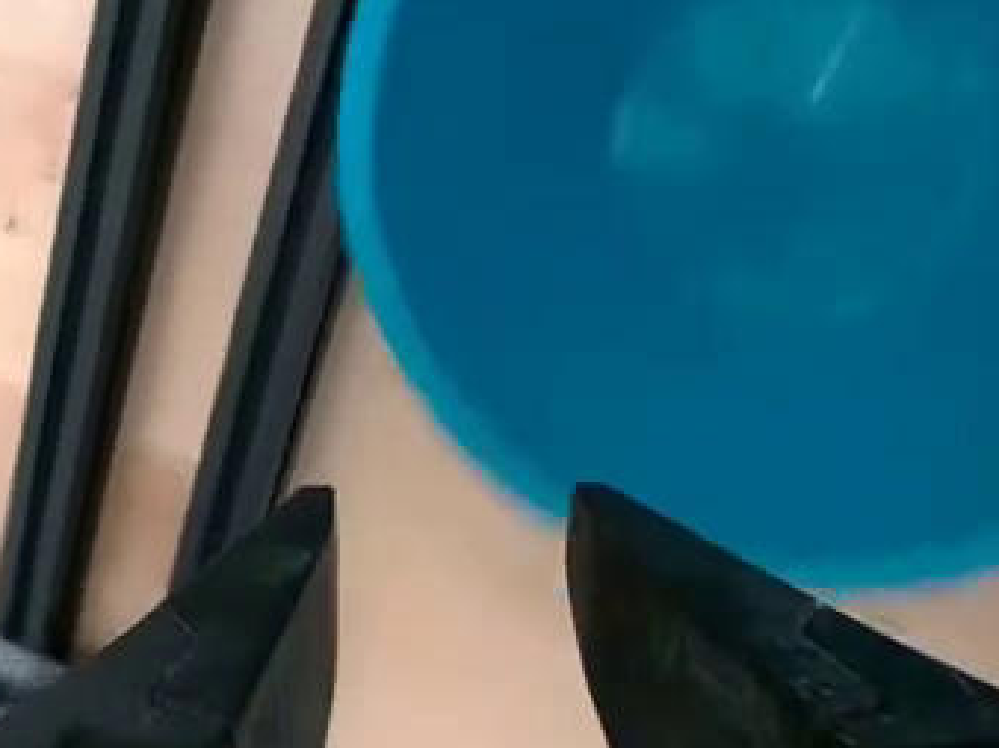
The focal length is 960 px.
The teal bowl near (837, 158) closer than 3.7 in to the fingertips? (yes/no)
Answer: no
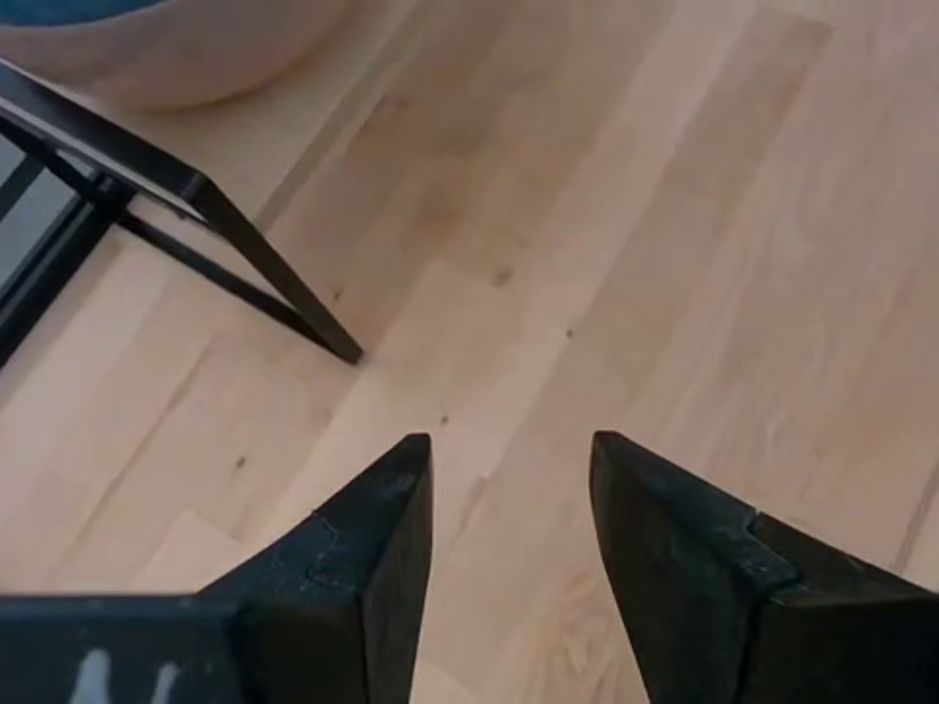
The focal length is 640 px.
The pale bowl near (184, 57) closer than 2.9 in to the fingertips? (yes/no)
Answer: no
